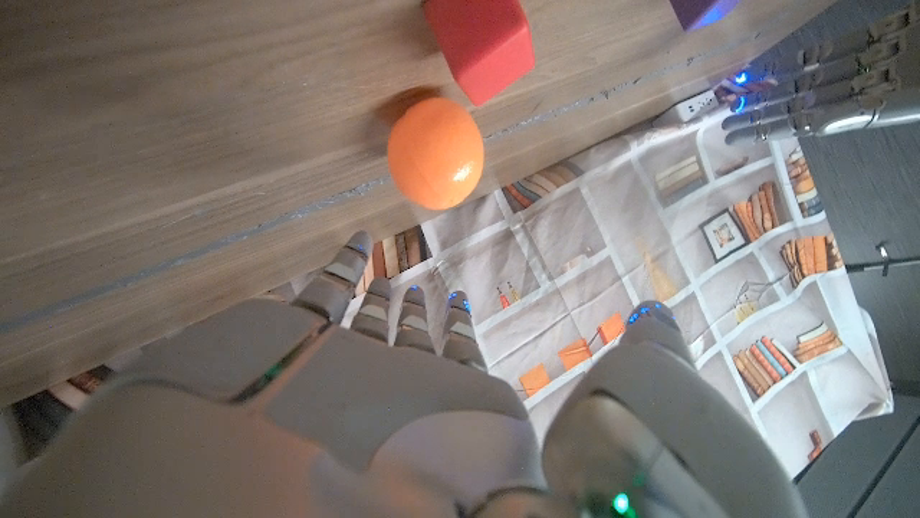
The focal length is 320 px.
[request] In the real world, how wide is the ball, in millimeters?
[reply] 71
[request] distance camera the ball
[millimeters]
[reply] 214
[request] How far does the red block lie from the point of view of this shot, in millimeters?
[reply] 151
